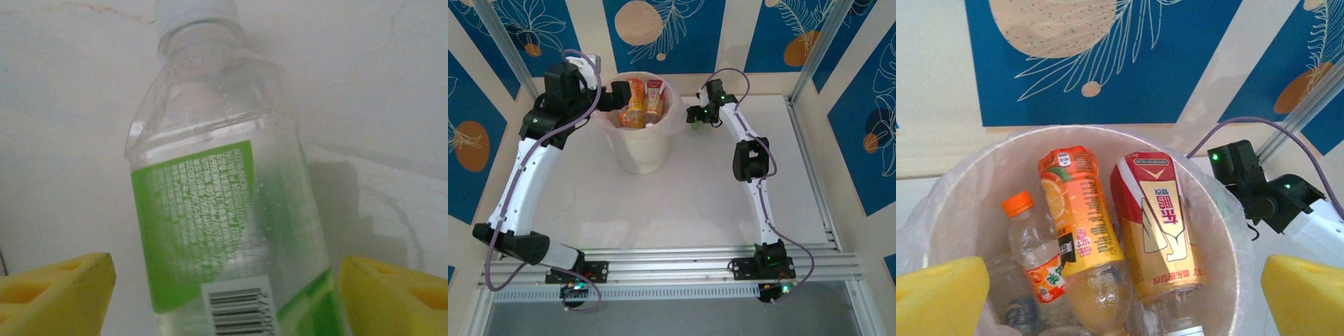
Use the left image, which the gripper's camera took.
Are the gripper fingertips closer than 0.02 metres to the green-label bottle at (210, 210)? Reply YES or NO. NO
